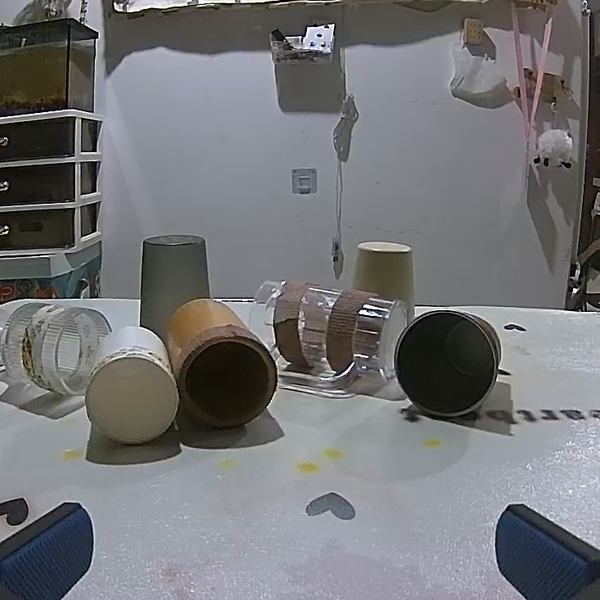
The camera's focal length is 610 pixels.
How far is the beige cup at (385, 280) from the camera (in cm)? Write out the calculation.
Actual size ~ 5.9 cm
Edge pixels: (354, 280), (412, 280)
Size in pixels = 412 - 354 = 58 px
Depth = focal length * actual size / size in pixels = 610 * 5.9 / 58 = 62.1 cm
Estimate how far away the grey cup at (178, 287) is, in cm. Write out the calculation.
Actual size ~ 6.6 cm
Edge pixels: (140, 286), (209, 288)
Size in pixels = sqrt((209 - 140)**2 + (288 - 286)**2) = 69 px
Depth = focal length * actual size / size in pixels = 610 * 6.6 / 69 = 58.3 cm
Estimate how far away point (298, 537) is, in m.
0.320
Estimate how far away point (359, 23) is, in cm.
118.2
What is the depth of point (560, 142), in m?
1.225
